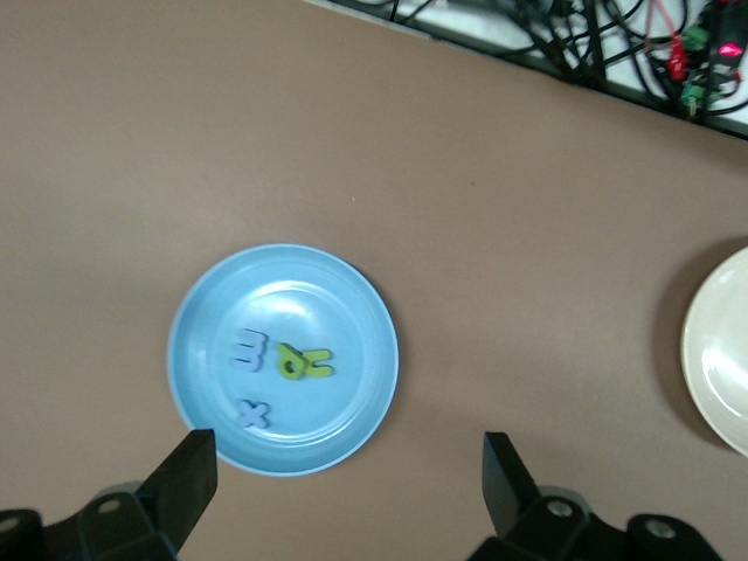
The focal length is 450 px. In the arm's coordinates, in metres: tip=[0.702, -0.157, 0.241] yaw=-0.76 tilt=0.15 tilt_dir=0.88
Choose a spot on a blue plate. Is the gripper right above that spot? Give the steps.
Blue plate: pixel (284, 341)
Spot straight below the gripper: (370, 372)
Error right in the picture: about -0.076 m
Error up in the picture: about 0.028 m
Picture right, in the arm's axes = (cos(yaw), sin(yaw)) = (cos(-0.76), sin(-0.76)) = (0.725, -0.689)
Picture up, in the arm's axes = (-sin(yaw), cos(yaw)) = (0.689, 0.725)
Move = error right * picture right + error up * picture up = -0.076 * (0.725, -0.689) + 0.028 * (0.689, 0.725) = (-0.036, 0.073) m
Target = tip + move = (0.702, -0.157) + (-0.036, 0.073) = (0.666, -0.084) m
Length of the move = sqrt((-0.036)^2 + 0.073^2) = 0.081 m
Lined up (within 0.02 m)? 0.081 >= 0.02, so no
